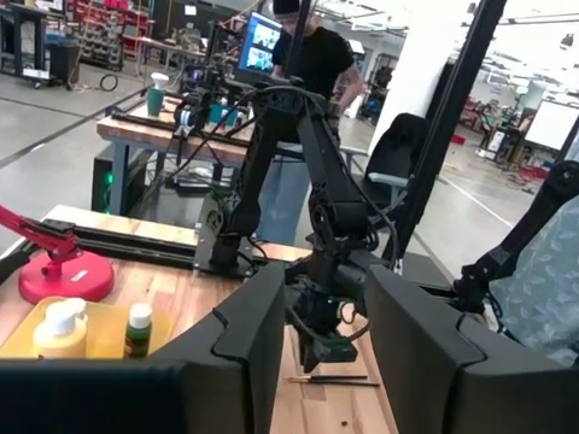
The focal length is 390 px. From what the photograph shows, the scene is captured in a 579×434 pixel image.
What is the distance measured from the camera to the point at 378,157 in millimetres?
2453

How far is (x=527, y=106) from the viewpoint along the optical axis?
15.750ft

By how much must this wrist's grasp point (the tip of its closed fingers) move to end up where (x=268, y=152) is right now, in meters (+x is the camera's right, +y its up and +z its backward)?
(-0.049, 0.137, -0.600)

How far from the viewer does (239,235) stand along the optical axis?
32.45 inches

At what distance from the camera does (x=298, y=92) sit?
1.986 feet

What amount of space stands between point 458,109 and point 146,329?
66.3cm

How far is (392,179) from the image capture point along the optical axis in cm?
233.6

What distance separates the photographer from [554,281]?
7.084 feet

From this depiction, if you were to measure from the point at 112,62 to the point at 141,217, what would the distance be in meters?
3.948

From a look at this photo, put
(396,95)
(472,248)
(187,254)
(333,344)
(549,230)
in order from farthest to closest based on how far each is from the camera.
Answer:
(396,95) → (472,248) → (549,230) → (187,254) → (333,344)

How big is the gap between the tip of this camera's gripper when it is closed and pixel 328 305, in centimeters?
47.0

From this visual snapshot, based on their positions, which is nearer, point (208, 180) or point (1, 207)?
point (1, 207)

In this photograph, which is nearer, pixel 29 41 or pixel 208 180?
pixel 208 180

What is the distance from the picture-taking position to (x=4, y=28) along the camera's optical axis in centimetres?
487.6

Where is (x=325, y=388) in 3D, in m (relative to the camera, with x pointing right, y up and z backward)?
(0.057, -0.274, -0.619)

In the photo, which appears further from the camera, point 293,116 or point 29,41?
point 29,41

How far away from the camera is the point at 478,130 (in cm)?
520.2

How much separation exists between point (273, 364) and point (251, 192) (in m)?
0.683

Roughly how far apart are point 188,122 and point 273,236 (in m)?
1.073

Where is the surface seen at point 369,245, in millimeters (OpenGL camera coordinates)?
(115, -41, -562)

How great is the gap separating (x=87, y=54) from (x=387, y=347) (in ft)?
20.670

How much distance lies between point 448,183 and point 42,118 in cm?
477.2

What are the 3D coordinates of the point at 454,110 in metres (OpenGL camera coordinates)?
(0.313, 0.203, -0.739)

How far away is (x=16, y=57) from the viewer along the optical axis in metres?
4.904

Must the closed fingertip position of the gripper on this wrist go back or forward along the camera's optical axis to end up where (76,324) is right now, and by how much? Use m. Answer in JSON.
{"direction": "forward", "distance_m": 0.314}

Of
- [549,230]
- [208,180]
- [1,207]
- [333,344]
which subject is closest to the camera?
[333,344]

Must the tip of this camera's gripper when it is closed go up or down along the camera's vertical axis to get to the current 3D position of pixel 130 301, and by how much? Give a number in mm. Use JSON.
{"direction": "down", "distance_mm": 131}
